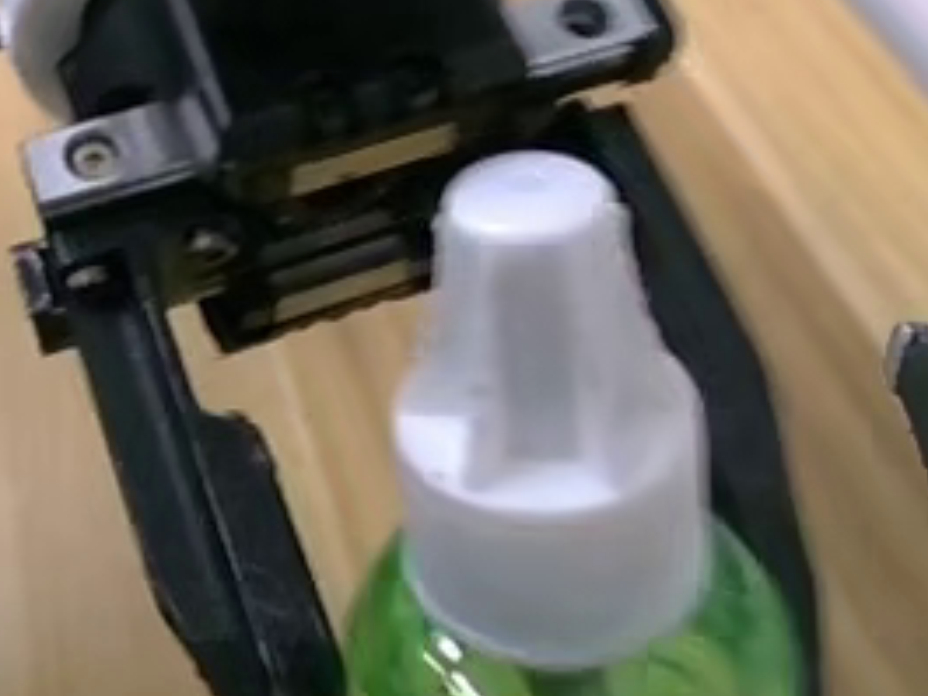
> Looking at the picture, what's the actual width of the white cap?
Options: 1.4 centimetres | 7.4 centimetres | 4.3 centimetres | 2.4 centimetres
2.4 centimetres
